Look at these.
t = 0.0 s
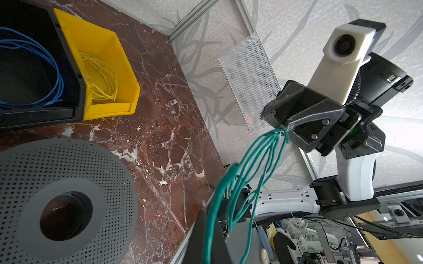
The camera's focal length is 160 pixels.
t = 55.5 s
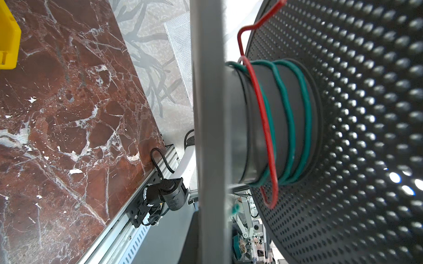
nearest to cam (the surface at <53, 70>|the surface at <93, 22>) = the surface at <53, 70>
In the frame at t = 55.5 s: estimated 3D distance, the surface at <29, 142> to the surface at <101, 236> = 0.245 m
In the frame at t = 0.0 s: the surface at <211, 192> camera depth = 0.631 m
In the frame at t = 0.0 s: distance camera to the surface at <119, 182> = 0.271 m
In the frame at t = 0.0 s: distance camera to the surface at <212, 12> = 0.751 m
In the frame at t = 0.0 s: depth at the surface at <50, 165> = 0.200 m
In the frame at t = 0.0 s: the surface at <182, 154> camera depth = 0.560 m
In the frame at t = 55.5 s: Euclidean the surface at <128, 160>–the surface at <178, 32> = 0.486 m
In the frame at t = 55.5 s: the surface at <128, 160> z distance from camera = 0.508 m
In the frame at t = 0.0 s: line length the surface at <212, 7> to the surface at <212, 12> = 0.021 m
